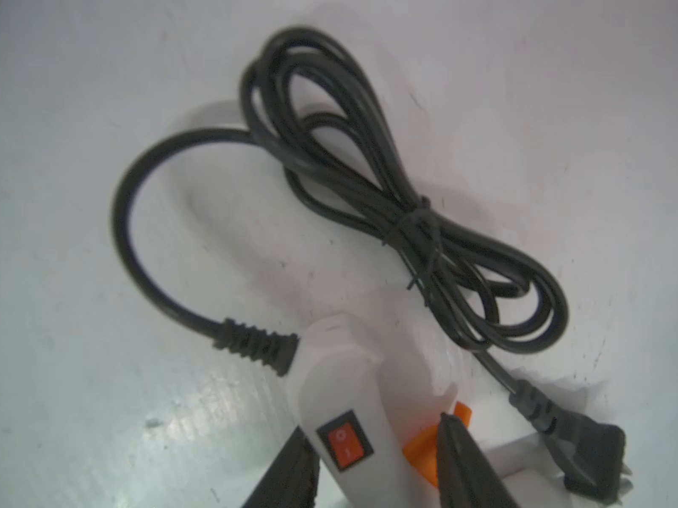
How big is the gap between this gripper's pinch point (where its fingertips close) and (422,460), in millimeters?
26

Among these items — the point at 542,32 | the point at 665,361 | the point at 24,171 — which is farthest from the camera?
the point at 665,361

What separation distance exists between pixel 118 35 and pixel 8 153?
0.036 m

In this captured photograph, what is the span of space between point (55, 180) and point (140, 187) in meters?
0.018

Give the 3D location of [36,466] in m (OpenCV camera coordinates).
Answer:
(-0.085, 0.056, 0.081)

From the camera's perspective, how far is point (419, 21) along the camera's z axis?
0.083 meters

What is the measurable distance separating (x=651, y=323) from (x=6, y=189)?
0.224 metres

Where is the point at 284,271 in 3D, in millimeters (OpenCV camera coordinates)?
(-15, 5, 83)

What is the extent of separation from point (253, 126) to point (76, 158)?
0.144 feet

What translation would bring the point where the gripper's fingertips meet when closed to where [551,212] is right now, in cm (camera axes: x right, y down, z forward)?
(7.1, -6.6, 1.0)

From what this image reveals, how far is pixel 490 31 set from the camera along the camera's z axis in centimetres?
8.8

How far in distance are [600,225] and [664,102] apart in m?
0.048

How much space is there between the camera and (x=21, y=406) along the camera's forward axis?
7.7cm

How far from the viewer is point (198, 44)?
71 mm

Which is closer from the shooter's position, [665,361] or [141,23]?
[141,23]

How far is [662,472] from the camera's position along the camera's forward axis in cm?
13.9

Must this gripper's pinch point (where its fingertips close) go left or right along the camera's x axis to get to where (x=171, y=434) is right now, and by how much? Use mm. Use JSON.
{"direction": "left", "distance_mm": 57}

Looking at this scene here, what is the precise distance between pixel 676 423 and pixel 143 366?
0.231 meters

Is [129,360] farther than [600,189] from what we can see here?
No

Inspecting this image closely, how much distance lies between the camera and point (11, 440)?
78 millimetres

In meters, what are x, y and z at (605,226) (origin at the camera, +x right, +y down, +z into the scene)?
(0.104, -0.010, 0.108)

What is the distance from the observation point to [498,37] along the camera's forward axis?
89 millimetres

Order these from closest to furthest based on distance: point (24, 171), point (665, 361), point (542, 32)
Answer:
point (24, 171)
point (542, 32)
point (665, 361)

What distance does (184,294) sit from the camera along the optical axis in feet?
0.262

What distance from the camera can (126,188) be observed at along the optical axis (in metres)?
0.070

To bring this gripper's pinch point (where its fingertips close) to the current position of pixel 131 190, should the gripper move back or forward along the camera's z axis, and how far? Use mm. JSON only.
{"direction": "back", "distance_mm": 22}

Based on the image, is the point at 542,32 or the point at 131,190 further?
the point at 542,32
